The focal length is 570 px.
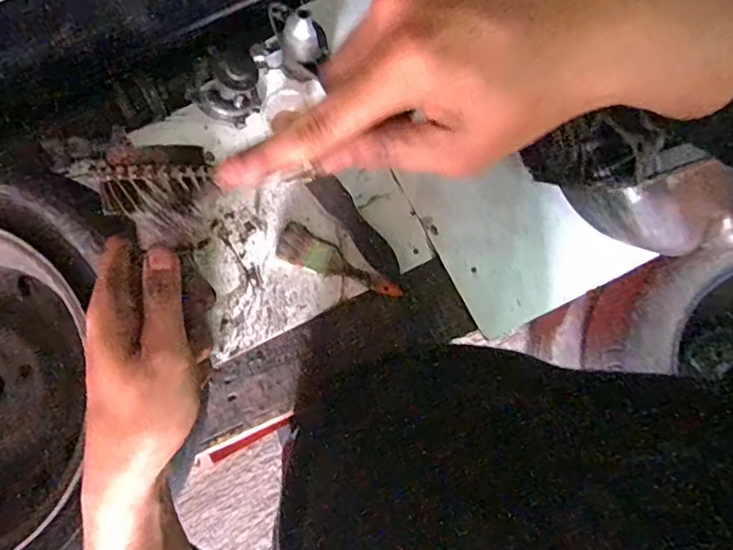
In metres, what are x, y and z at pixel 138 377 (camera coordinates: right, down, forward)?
(-0.111, 0.050, 0.268)

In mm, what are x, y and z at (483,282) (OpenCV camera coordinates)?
(158, 9, 800)

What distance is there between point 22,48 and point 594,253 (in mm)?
780

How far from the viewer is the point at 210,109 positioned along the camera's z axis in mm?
767

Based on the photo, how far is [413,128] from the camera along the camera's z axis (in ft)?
0.756

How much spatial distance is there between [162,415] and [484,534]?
1.966 feet

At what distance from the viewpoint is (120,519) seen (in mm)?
277

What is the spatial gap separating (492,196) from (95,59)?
559mm

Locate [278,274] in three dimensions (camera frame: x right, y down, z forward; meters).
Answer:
(-0.123, -0.002, 0.781)

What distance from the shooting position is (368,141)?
232 millimetres

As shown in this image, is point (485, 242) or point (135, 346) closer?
point (135, 346)

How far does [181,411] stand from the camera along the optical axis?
279 mm

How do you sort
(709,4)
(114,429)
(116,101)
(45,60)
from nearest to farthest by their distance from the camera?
(709,4) → (114,429) → (45,60) → (116,101)

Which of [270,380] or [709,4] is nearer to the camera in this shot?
[709,4]

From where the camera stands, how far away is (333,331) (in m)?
0.788

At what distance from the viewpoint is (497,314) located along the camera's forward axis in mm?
798

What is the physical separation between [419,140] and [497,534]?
660mm

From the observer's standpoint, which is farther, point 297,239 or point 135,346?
point 297,239

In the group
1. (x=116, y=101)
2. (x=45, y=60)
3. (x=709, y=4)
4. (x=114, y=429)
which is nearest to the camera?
(x=709, y=4)

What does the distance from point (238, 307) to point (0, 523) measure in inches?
14.76

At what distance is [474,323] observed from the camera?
80.0 centimetres

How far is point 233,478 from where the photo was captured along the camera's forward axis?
1.345m

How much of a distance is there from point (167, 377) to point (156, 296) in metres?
0.042
